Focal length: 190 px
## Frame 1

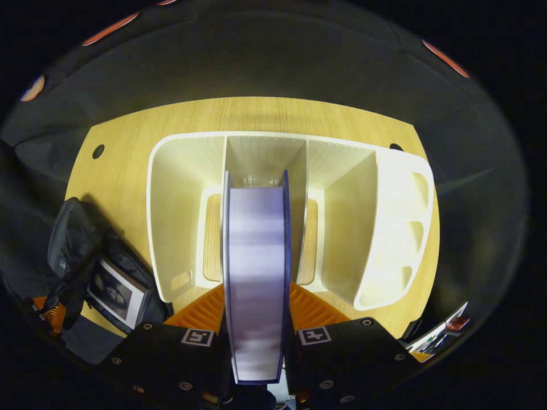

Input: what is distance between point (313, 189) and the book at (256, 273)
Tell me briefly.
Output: Roughly 25.6 centimeters.
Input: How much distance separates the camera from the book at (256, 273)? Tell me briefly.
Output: 10.4 centimeters.
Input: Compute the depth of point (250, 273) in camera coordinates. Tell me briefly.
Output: About 10.4 centimeters.
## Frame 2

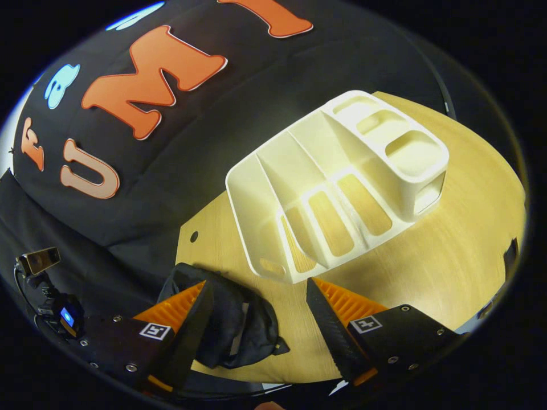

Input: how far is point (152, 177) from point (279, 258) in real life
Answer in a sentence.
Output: It comes to 53.6 centimeters.
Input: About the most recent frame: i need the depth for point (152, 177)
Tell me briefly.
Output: Estimated at 54.5 centimeters.
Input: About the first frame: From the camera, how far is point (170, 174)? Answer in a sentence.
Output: That's 20.0 centimeters.
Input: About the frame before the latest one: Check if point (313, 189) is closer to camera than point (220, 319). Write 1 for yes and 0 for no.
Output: 0
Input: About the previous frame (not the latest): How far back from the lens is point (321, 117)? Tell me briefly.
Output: Around 38.0 centimeters.
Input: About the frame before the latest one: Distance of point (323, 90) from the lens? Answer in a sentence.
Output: Its depth is about 32.7 centimeters.
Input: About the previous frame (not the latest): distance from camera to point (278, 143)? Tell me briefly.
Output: Depth: 17.5 centimeters.
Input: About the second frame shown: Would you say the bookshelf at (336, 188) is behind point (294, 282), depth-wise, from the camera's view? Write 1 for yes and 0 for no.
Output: 1
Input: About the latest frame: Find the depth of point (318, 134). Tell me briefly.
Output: About 32.9 centimeters.
